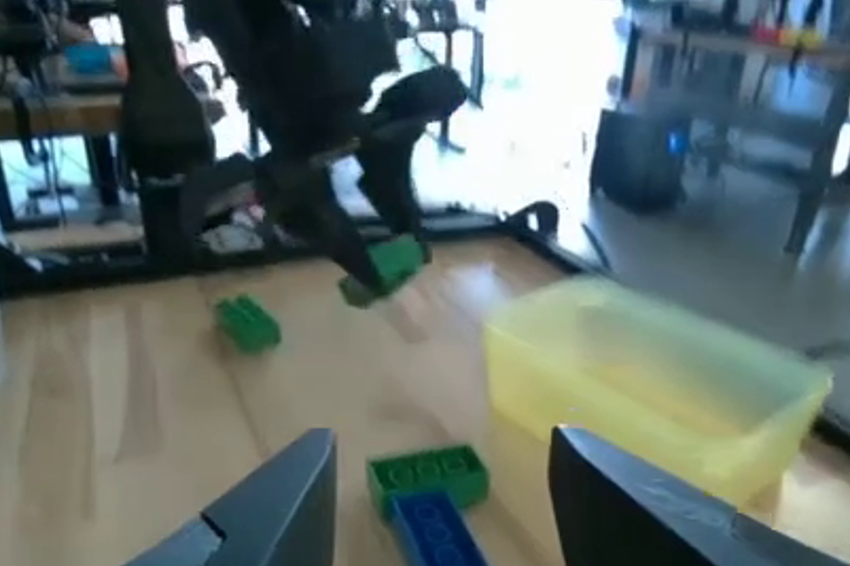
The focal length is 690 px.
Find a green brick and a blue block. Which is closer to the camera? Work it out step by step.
Green brick: at (401, 257), depth ~ 40.2 cm
Blue block: at (444, 554), depth ~ 33.5 cm
Depths: 33.5 < 40.2
Answer: blue block
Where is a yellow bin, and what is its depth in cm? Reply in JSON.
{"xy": [617, 365], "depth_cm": 52.2}
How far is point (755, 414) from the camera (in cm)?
44.0
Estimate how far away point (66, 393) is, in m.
0.496
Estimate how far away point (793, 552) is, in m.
0.066
